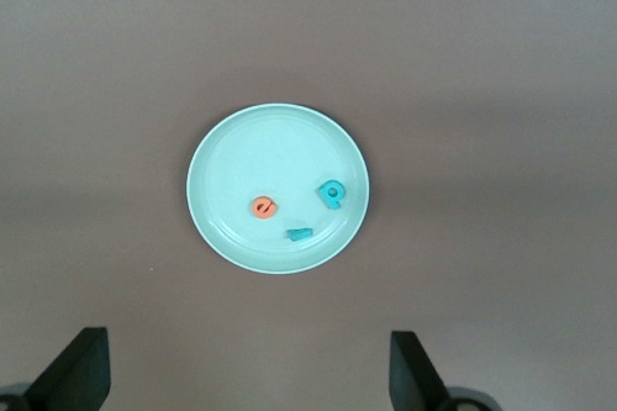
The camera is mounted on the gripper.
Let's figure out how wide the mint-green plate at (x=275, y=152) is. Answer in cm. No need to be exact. 20 centimetres
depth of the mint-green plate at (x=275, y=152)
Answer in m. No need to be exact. 0.53 metres
